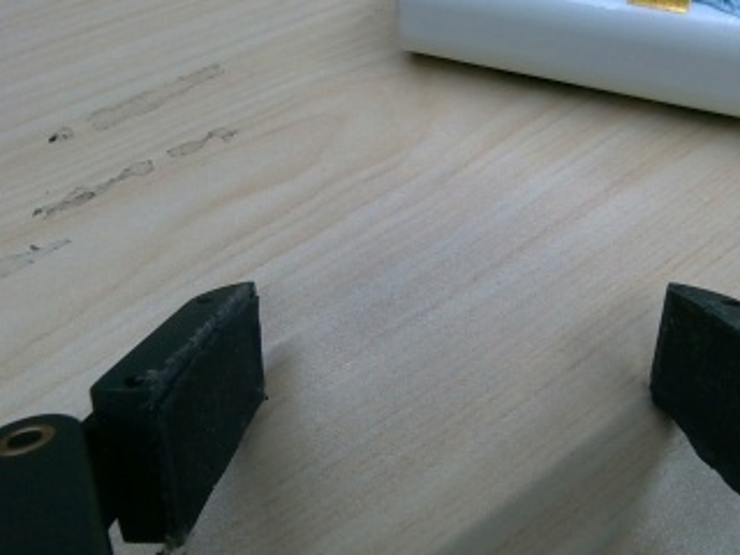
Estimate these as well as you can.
The camera is separated from the spot at (12, 109) by six inches.
The camera depth at the spot at (12, 512) is two inches.
For the spot at (304, 378) versus the spot at (123, 378), closer to the camera is the spot at (123, 378).
The spot at (724, 391) sits three inches from the camera.
Relative to the camera, the spot at (662, 234) sits at a depth of five inches.
The distance separating the spot at (662, 234) and the spot at (123, 378) is roughly five inches.
